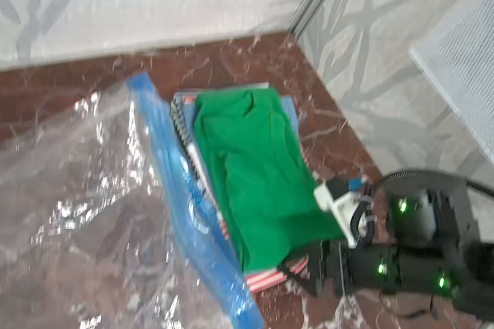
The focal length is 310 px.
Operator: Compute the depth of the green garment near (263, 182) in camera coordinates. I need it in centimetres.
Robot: Roughly 45.9 centimetres from the viewpoint.
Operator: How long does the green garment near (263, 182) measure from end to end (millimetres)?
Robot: About 259 millimetres, I think.
